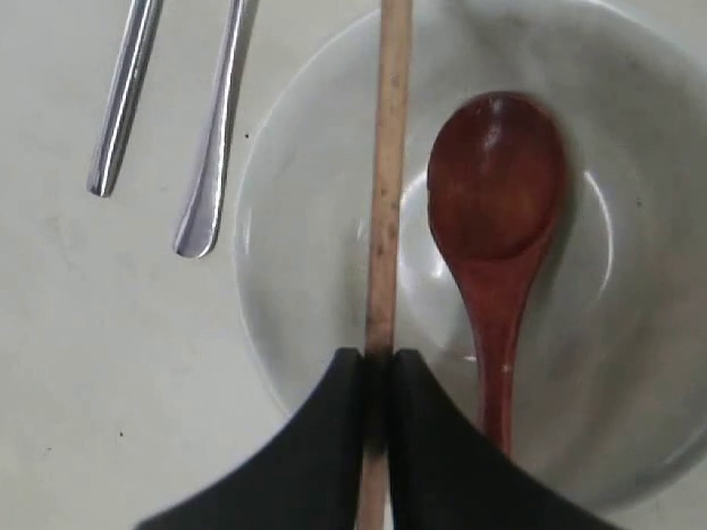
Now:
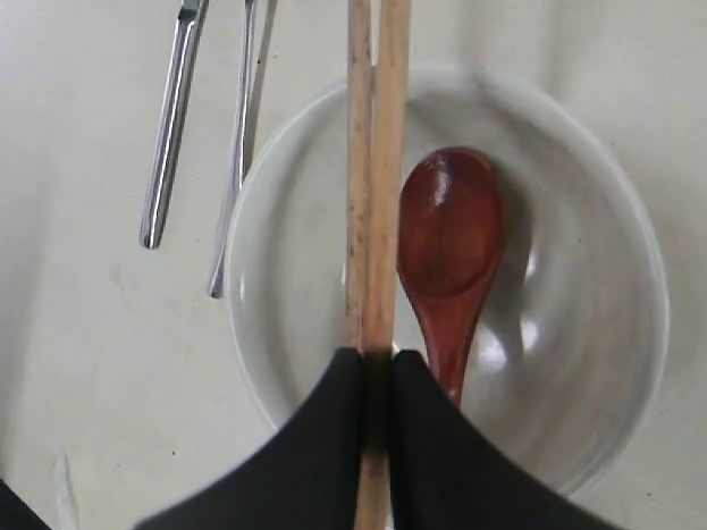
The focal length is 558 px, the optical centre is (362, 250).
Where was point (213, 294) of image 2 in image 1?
[179, 251]
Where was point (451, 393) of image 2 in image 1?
[504, 368]
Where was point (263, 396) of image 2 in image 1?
[272, 371]
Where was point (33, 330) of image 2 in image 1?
out of view
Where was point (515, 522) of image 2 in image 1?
on the gripper
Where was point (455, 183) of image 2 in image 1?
[503, 132]
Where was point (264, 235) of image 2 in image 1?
[278, 181]
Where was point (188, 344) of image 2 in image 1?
[147, 311]
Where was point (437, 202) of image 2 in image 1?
[481, 154]
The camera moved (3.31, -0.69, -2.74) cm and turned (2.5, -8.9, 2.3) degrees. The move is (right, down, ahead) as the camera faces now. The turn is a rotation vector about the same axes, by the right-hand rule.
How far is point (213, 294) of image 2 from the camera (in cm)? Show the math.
In image 1: (179, 251)
Lens distortion: small
Corrected for the turn = (179, 251) rotated by (-2.5, 8.9, -2.3) degrees = (272, 280)
Parallax in x = 272 - 213 = 59 px
Pixels from centre = 272 - 362 = -90 px
Depth = (focal length * move right - pixels from centre * move ahead) / parallax = (558 * 3.31 - (-90) * (-2.74)) / 59 = (1846.98 - 246.6) / 59 = 1600.38 / 59 = 27.1 cm
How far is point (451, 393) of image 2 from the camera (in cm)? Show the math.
In image 1: (504, 368)
Lens distortion: small
Corrected for the turn = (504, 368) rotated by (-2.5, 8.9, -2.3) degrees = (609, 393)
Parallax in x = 609 - 451 = 158 px
Pixels from centre = 609 - 362 = 247 px
Depth = (focal length * move right - pixels from centre * move ahead) / parallax = (558 * 3.31 - 247 * (-2.74)) / 158 = (1846.98 - (-676.78)) / 158 = 2523.76 / 158 = 16.0 cm
